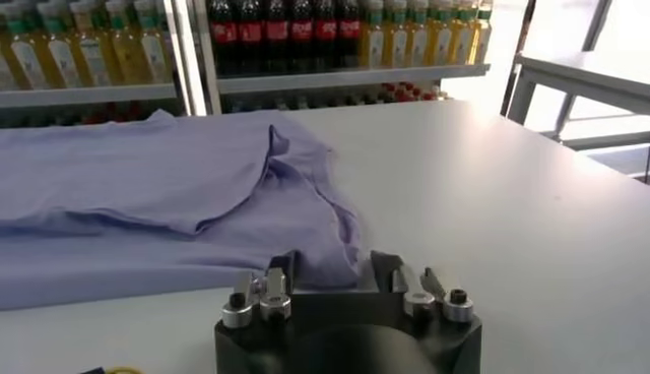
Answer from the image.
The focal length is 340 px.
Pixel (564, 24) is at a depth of 178.0 cm.
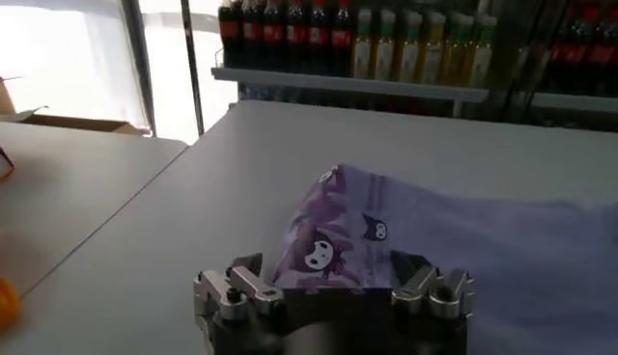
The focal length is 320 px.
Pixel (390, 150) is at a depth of 42.1 cm.
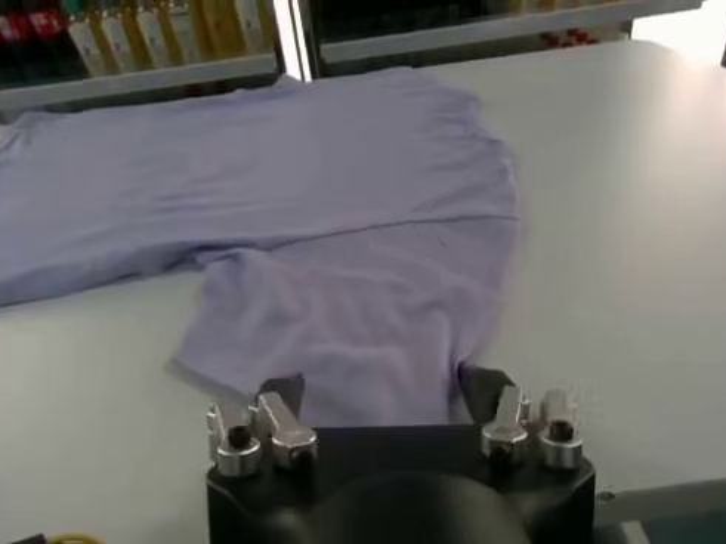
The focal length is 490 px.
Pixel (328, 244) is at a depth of 34.2 cm.
